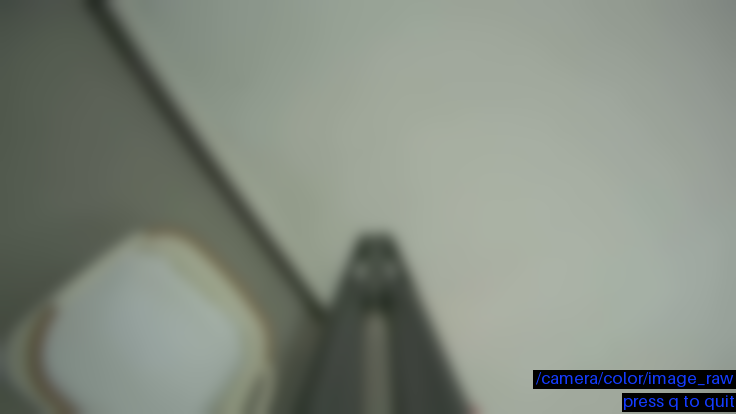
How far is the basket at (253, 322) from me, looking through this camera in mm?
496
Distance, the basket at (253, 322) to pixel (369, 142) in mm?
403
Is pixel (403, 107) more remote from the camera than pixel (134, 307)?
Yes.
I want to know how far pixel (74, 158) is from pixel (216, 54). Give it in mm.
289
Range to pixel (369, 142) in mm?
565
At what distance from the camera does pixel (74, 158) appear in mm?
407
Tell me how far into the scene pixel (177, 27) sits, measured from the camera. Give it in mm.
488
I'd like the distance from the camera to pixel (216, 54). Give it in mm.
507
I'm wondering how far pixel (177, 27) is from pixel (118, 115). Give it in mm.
193
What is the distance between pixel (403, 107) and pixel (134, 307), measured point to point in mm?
529
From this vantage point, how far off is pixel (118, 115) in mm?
485
